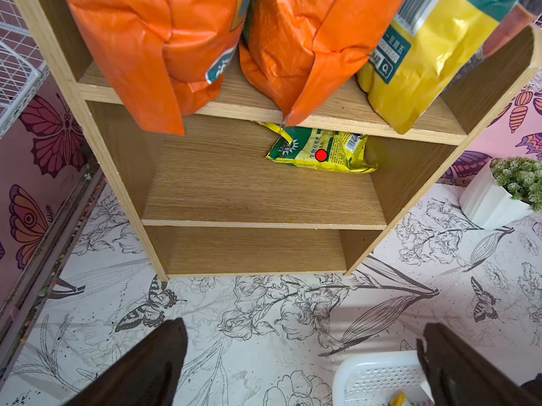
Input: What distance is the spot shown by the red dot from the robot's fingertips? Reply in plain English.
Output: The spot shown by the red dot sits 26.9 cm from the gripper's fingertips.
